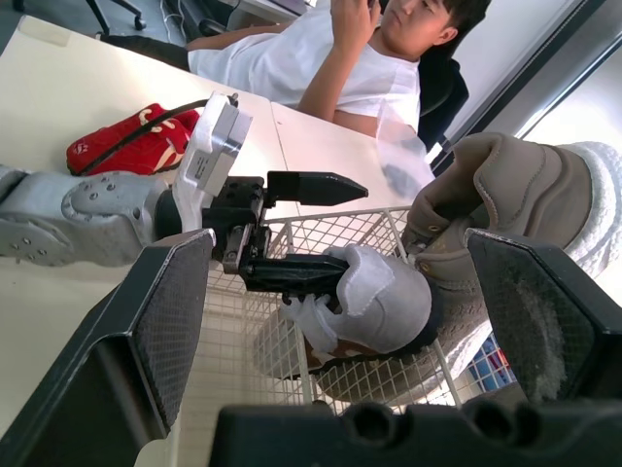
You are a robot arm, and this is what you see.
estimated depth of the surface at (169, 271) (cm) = 7.4
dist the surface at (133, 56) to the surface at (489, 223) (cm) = 59.1
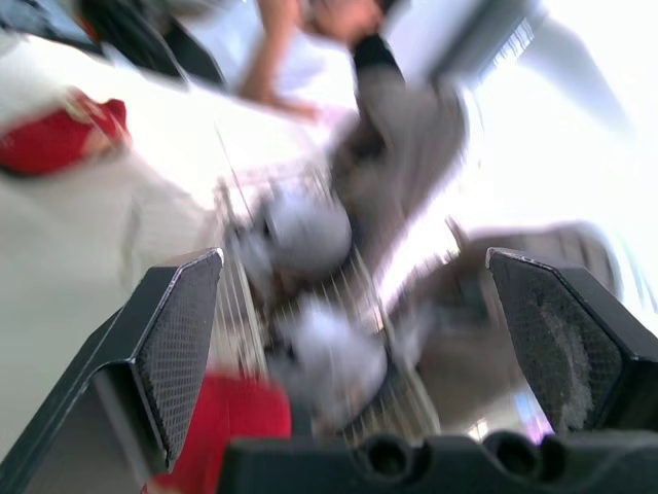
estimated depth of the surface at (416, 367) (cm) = 21.8
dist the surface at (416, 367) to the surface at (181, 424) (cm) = 16.6
